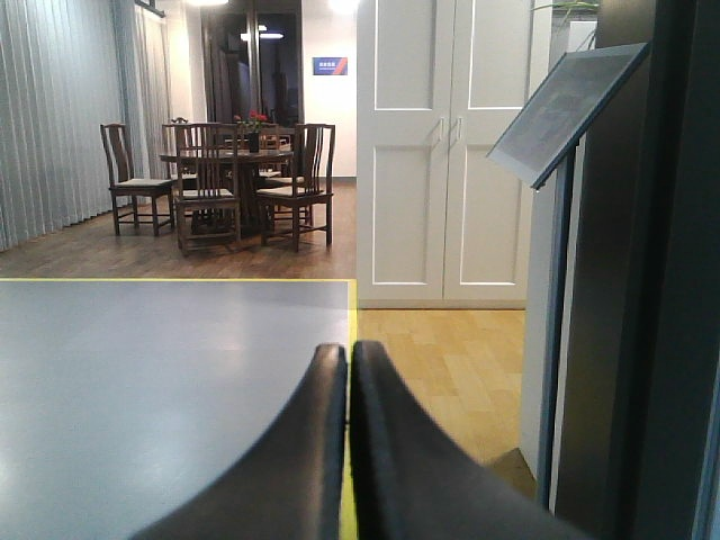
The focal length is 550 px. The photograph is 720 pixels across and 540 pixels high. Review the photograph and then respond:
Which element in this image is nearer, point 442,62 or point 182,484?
point 182,484

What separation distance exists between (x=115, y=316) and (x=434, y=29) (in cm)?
234.9

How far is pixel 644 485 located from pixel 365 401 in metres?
0.36

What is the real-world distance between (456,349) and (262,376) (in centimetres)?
96.2

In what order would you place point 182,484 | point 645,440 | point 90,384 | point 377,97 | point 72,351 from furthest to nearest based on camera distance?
point 377,97 > point 72,351 > point 90,384 > point 182,484 > point 645,440

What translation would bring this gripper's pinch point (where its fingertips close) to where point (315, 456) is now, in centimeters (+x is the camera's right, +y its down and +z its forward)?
(-0.5, -0.2, -4.5)

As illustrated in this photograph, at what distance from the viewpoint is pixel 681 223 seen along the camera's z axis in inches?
13.18

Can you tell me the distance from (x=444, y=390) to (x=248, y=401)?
80.8 cm

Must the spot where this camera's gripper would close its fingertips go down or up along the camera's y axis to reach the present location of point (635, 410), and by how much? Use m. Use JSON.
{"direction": "down", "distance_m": 0.084}

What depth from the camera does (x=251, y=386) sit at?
2308mm

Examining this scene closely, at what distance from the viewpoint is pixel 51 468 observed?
1.78 metres

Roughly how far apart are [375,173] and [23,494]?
7.172 ft

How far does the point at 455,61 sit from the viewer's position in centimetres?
292.7

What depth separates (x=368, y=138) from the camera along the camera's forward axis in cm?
310.2

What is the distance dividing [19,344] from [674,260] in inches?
120.95

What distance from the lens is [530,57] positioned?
2.89 m

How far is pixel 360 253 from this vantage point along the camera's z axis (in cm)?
323.9

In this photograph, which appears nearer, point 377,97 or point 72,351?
point 72,351

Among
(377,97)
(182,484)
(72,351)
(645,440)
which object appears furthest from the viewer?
(377,97)

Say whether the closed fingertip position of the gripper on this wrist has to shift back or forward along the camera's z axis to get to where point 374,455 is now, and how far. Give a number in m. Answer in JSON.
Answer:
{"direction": "back", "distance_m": 0.039}

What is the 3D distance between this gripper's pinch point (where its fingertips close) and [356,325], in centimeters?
293.0

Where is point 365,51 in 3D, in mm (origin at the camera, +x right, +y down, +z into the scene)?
(93, -1015, 2938)

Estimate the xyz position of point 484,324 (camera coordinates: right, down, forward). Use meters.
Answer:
(0.755, 0.444, 3.076)

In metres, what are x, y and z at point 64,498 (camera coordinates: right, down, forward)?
(-0.822, 0.742, 1.630)

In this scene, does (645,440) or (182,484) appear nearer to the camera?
(645,440)

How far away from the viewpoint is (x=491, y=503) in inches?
2.55

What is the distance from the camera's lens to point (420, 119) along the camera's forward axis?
3035mm
